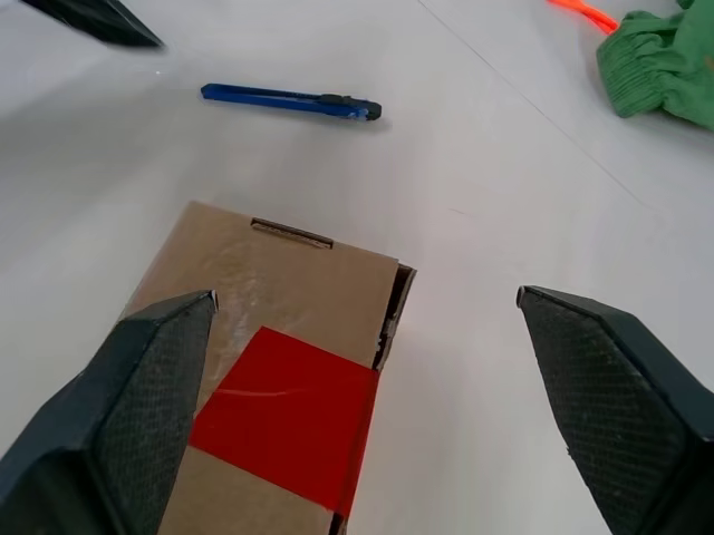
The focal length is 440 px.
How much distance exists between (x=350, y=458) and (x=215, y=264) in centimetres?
7.6

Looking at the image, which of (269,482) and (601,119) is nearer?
(269,482)

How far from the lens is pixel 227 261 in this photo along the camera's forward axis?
0.150 meters

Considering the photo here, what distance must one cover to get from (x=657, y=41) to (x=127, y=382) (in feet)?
1.232

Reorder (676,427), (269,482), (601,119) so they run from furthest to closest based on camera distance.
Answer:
(601,119) > (269,482) > (676,427)

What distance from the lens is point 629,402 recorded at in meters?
0.064

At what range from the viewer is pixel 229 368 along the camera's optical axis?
5.12 inches

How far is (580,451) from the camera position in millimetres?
77

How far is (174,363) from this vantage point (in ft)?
0.254

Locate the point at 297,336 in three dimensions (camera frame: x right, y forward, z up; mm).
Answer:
(-17, 138, -22)

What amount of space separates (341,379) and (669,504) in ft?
0.283

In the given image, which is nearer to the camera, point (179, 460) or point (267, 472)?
point (179, 460)

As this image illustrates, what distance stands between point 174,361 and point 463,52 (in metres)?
0.347

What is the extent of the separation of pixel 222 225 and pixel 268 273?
2.6 centimetres

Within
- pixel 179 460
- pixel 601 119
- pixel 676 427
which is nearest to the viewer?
pixel 676 427

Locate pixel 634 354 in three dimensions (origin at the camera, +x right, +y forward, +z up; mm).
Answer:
(42, 65, -13)

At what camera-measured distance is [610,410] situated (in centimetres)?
6.8

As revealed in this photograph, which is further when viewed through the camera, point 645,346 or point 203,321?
point 203,321

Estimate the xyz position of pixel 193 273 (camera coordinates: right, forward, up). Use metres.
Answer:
(-0.052, 0.146, -0.002)

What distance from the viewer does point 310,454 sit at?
0.390ft

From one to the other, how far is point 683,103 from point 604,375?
31.8cm

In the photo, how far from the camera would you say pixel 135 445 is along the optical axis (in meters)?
0.062

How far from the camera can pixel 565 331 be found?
0.271 ft
